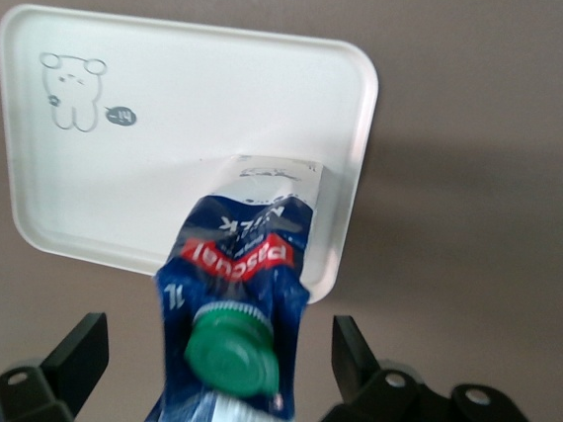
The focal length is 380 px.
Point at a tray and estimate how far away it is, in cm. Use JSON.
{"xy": [126, 110], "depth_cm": 32.5}
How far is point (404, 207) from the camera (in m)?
0.309
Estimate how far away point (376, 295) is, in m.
0.336
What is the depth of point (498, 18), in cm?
25.8
